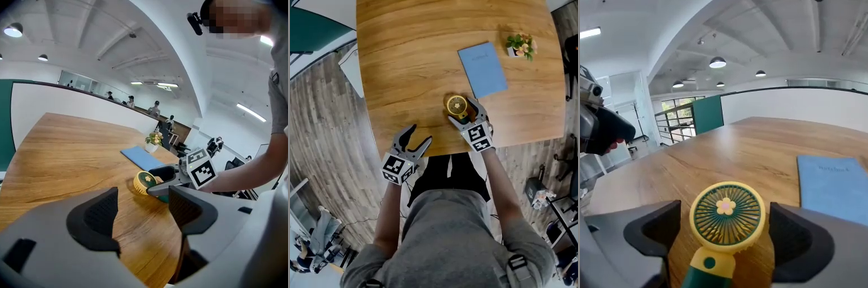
Check whether the distance from the camera to the fan located at (x=726, y=219) is below 19 cm. yes
depth of pixel (x=799, y=100) relative to pixel (x=756, y=173), how much more
Report lengths in cm. 39.9 cm
What depth does the camera see pixel (x=803, y=115) at, in cm? 62.3 cm
Which sits closer to the camera, pixel (x=728, y=130) or pixel (x=705, y=149), in this frame? pixel (x=705, y=149)
i need the depth for pixel (x=808, y=204)
Report lengths in cm. 11.1 cm
